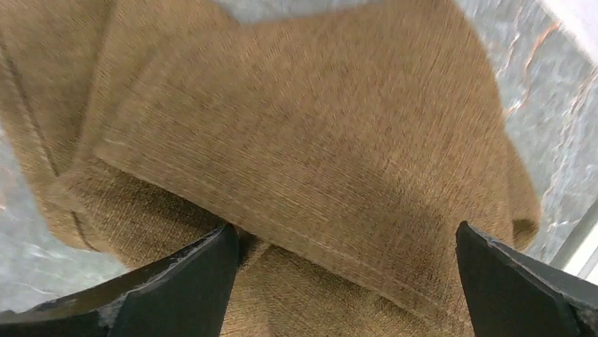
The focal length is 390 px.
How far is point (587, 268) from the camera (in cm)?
24.6
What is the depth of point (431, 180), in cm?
16.6
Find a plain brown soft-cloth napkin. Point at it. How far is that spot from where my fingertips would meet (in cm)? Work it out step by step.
Where the fingertips would meet: pixel (346, 234), depth: about 15.0 cm
Plain brown soft-cloth napkin: pixel (306, 129), depth: about 15.0 cm
Forward = object depth - fingertip depth = 15.0 - 15.0 = 0.0 cm
Right of the fingertips: about -1.6 cm
Down from the fingertips: about -4.1 cm
Distance = sqrt(forward^2 + right^2 + down^2) = sqrt(0.0^2 + (-1.6)^2 + (-4.1)^2) = 4.4 cm
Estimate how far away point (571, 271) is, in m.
0.24
